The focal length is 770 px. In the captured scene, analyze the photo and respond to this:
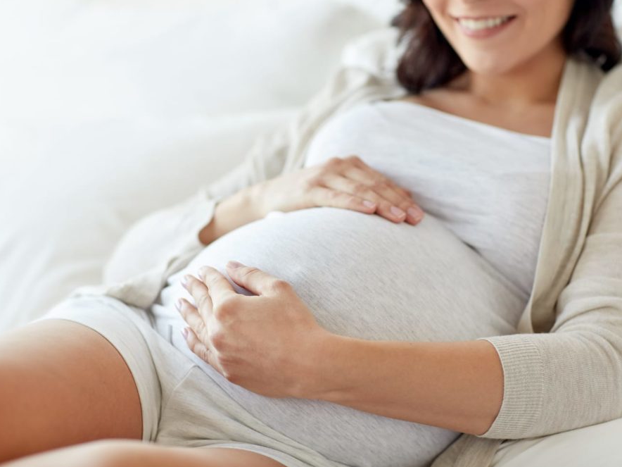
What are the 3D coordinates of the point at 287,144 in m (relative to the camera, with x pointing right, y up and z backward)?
(-0.04, 0.17, -1.45)

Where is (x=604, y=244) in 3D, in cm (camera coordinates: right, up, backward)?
(39, -1, -103)

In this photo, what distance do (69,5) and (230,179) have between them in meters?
1.07

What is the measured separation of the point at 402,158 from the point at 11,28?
4.68 ft

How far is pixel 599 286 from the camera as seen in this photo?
992 millimetres

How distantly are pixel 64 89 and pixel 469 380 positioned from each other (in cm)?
147

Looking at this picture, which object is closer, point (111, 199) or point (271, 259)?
point (271, 259)

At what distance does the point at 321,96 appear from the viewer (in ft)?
4.87

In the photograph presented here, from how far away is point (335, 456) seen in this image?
3.06ft

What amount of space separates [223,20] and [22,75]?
1.85 feet

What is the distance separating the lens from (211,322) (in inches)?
36.5

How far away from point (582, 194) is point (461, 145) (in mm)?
201

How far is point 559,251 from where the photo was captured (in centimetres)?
108

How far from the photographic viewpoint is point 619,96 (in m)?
1.19

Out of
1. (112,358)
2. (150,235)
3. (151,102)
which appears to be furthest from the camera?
(151,102)

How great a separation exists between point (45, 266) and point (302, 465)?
0.74m

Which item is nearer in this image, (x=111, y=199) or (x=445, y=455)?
(x=445, y=455)

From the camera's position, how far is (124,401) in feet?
3.02

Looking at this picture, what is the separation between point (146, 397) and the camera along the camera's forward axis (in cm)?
94

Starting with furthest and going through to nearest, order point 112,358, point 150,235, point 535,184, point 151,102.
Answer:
point 151,102, point 150,235, point 535,184, point 112,358

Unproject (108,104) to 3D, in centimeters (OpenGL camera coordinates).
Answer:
(-51, 32, -192)

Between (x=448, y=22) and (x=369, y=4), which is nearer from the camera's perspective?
(x=448, y=22)

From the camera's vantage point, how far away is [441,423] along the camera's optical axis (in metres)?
0.91
